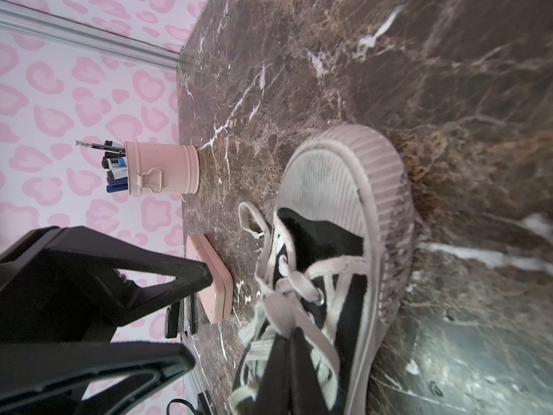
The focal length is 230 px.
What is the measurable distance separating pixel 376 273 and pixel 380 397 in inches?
3.64

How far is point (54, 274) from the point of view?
5.03 inches

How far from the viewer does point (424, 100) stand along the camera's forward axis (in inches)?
4.37

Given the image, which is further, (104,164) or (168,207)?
(168,207)

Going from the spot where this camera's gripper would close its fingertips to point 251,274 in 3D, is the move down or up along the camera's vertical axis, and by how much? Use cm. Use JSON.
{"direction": "down", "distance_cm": 2.7}

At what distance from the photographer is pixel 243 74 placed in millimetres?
278

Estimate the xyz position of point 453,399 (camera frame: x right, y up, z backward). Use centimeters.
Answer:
(8.6, -8.7, -10.7)

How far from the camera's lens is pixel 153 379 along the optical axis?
100mm

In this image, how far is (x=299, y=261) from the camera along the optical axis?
0.142m

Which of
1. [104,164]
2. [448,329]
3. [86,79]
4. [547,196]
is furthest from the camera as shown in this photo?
[86,79]

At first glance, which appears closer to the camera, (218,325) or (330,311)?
(330,311)

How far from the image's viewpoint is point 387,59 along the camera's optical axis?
12.6 centimetres

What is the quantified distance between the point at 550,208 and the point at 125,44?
0.744m

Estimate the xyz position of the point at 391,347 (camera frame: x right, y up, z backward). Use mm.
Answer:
(68, -78, -133)

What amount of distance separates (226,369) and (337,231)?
0.389 m

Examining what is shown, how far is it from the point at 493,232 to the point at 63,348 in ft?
0.564

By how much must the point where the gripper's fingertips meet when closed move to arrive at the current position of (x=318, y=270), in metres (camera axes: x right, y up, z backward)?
(0.018, 0.020, -0.024)

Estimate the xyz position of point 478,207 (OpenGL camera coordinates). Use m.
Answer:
(0.087, 0.000, -0.095)

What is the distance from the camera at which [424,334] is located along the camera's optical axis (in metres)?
0.117

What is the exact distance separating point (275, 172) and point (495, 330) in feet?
0.605

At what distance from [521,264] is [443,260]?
0.028m

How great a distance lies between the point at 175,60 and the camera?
2.020 ft

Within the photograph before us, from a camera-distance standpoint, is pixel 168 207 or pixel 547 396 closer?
pixel 547 396

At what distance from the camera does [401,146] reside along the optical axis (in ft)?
0.401

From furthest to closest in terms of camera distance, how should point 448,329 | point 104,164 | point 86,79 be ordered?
point 86,79 → point 104,164 → point 448,329

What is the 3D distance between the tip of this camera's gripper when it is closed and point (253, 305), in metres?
0.207

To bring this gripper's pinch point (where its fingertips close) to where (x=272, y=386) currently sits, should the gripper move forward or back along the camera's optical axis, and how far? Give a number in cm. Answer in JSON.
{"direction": "back", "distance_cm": 2.9}
